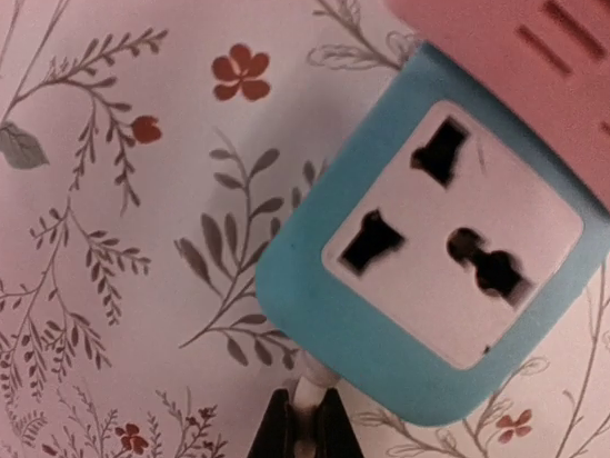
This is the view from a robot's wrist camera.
I'd like to know which is nearer the camera: the spot at (156, 42) or the spot at (436, 108). Reply in plain English.
The spot at (436, 108), it seems.
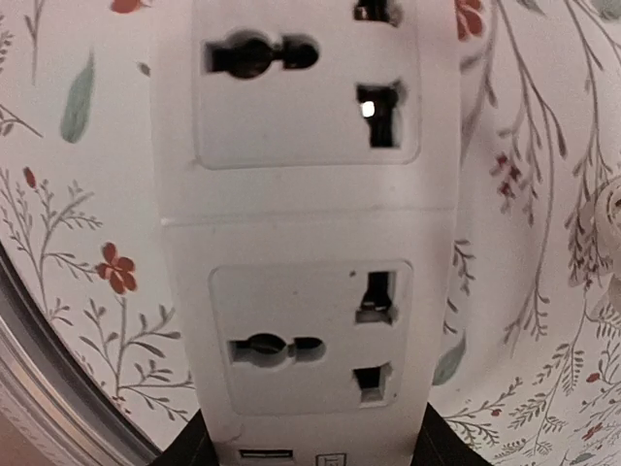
I'd like to know which is nearer the camera: the spot at (135, 130) or the spot at (240, 270). Reply in plain English.
The spot at (240, 270), it seems.
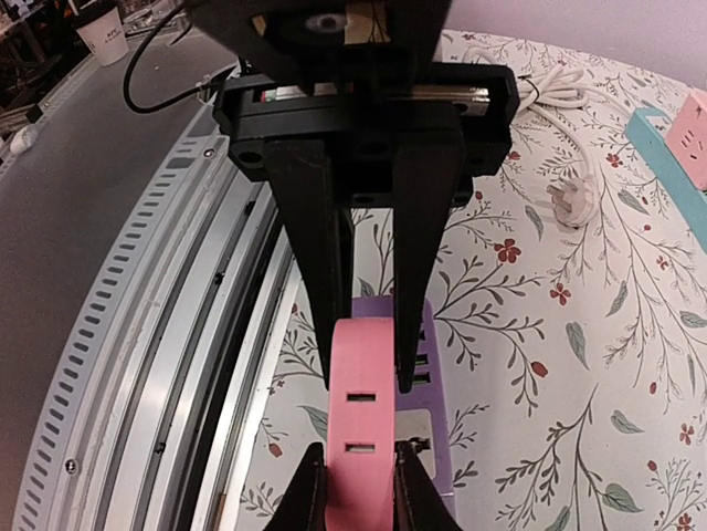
I'd like to know which is nearer the camera: the spot at (243, 154) or the spot at (32, 352). Reply in plain English.
The spot at (243, 154), it seems.
